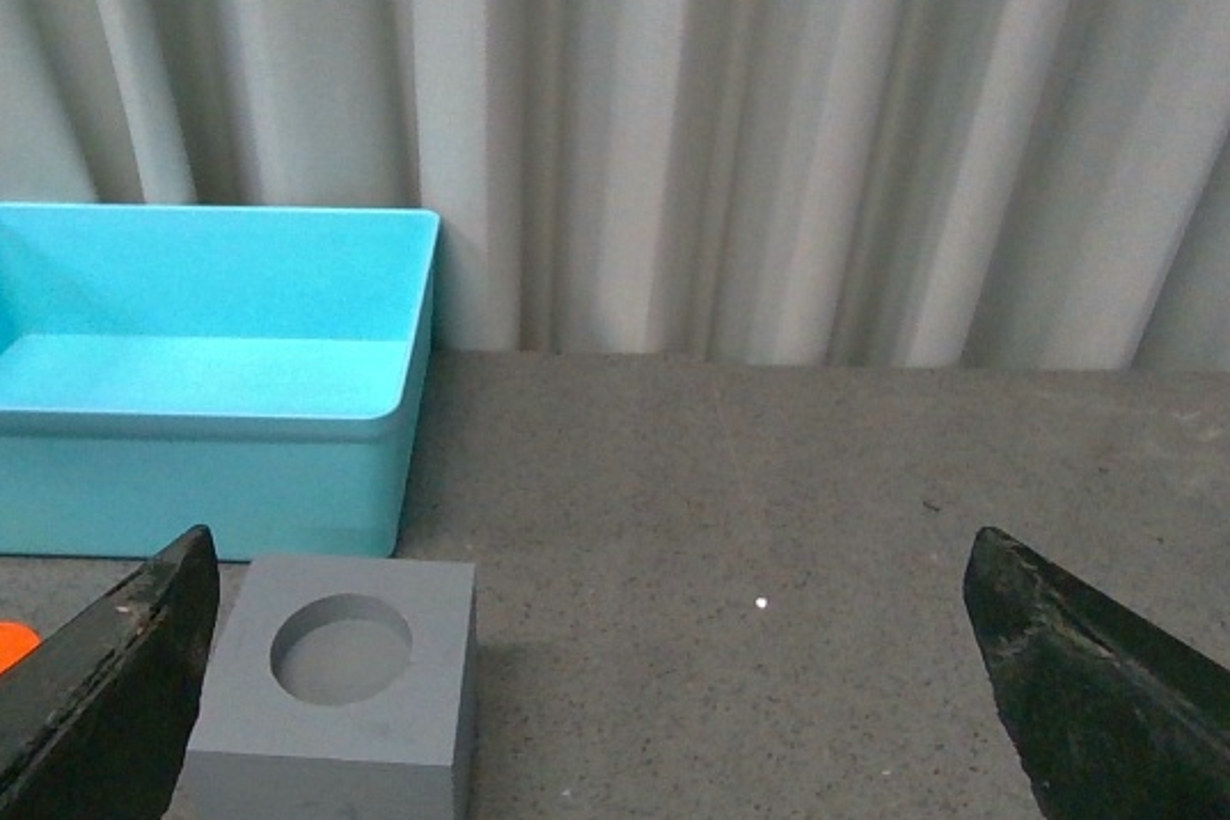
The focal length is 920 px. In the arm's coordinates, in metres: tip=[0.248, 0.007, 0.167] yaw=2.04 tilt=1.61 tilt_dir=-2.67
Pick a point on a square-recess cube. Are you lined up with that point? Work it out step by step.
Square-recess cube: at (330, 740)
Going straight down, the gripper lands: below the image
Gap right in the image ≈ -0.066 m
Gap up in the image ≈ 0.116 m
Image right, in the arm's axes = (cos(yaw), sin(yaw)) = (cos(2.04), sin(2.04)) = (-0.452, 0.892)
Image up, in the arm's axes = (-sin(yaw), cos(yaw)) = (-0.892, -0.452)
Move = gap right × image right + gap up × image up = -0.066 × (-0.452, 0.892) + 0.116 × (-0.892, -0.452) = (-0.074, -0.111) m
New position = tip + move = (0.248, 0.007) + (-0.074, -0.111) = (0.174, -0.104) m
Distance to move = √((-0.074)² + (-0.111)²) = 0.133 m
Lined up (within 0.02 m)? 0.133 ≥ 0.02, so no
